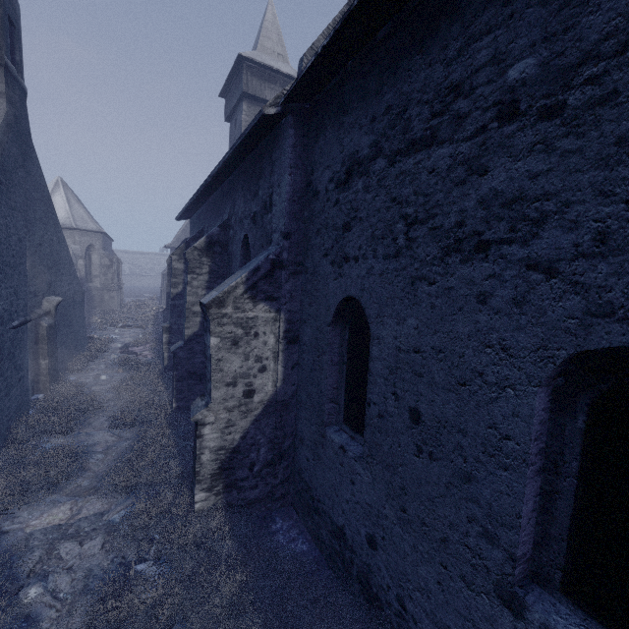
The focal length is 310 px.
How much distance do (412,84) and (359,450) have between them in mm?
4412

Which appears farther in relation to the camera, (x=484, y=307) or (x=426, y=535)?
(x=426, y=535)

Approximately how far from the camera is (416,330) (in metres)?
3.26

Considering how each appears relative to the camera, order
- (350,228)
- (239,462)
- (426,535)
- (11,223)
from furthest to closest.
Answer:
(11,223) > (239,462) > (350,228) > (426,535)

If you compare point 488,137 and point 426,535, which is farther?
point 426,535

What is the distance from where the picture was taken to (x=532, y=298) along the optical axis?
228cm

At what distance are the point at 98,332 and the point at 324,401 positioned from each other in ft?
71.2

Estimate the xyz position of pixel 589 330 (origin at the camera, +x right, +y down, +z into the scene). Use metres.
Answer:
(1.73, 0.10, 1.99)

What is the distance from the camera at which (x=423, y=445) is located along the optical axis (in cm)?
320

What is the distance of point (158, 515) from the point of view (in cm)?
536

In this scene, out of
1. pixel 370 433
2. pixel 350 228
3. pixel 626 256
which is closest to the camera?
pixel 626 256

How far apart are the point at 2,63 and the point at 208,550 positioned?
12570mm

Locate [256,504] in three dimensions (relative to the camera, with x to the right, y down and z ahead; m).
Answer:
(-1.09, 3.55, 5.87)

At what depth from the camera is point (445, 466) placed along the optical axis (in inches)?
116

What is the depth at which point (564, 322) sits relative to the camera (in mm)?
2102

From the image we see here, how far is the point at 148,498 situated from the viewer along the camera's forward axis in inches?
225

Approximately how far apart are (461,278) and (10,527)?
7.89 m

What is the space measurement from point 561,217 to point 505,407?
1.43 metres

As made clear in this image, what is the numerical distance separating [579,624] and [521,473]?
103cm

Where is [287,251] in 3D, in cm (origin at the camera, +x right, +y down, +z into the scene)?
(-47, -110, 546)

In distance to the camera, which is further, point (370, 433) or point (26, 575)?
point (26, 575)

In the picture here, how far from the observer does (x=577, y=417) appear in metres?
2.22

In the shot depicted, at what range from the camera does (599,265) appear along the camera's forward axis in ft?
6.36
